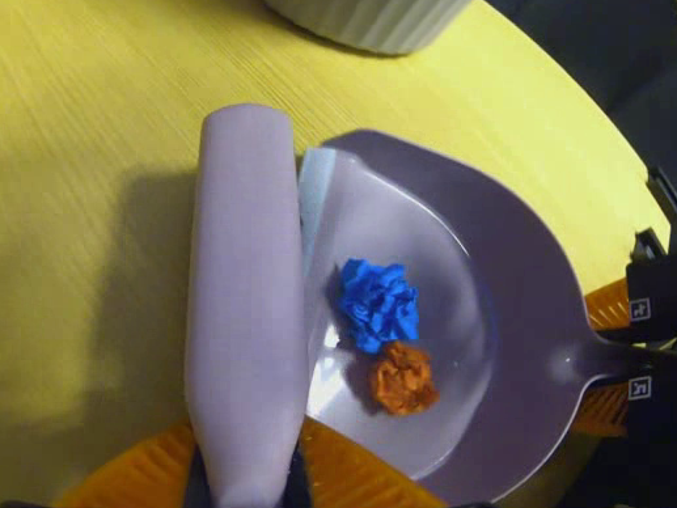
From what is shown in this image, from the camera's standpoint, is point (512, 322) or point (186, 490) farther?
point (512, 322)

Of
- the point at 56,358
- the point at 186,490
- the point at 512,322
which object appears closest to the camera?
the point at 186,490

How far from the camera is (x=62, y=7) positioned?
191 millimetres

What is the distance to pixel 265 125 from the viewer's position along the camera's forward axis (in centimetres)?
13.2

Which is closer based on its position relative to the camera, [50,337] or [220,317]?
[220,317]

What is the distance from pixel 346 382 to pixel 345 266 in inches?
2.39

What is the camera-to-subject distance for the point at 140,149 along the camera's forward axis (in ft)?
0.612

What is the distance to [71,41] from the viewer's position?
0.188 m

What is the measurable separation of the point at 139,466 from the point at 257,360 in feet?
0.166

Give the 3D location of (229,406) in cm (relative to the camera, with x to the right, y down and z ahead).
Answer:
(-2.6, 4.5, 9.9)

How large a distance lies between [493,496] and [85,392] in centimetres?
18.8

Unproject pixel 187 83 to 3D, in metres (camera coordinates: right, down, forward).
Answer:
(-0.082, -0.111, 0.209)

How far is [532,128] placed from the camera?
0.324 meters

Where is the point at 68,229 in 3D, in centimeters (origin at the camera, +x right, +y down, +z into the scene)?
(-12.2, -1.1, 16.2)

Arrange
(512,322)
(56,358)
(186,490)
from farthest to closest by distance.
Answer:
(512,322) > (56,358) > (186,490)

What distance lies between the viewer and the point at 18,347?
13.9 centimetres

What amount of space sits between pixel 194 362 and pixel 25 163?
0.154 m

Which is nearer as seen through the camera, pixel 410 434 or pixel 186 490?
pixel 186 490

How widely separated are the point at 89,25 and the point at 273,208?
0.706 feet

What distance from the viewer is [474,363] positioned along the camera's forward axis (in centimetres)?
21.4

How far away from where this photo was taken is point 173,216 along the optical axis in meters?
0.184

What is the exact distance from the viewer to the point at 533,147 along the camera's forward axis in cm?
31.5

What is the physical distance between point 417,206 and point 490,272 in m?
0.060
